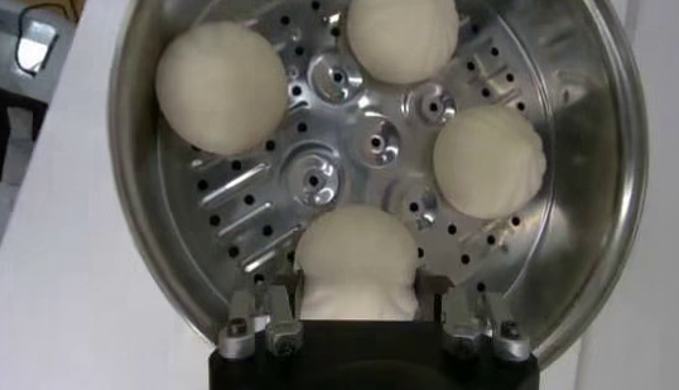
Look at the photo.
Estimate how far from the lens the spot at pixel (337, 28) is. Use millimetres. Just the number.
278

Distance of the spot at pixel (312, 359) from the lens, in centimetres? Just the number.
14.6

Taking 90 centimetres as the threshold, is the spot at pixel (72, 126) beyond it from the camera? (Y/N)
N

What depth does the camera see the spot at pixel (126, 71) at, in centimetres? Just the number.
19.9

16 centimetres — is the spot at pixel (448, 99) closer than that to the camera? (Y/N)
N

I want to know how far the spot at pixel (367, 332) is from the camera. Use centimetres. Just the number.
16.1

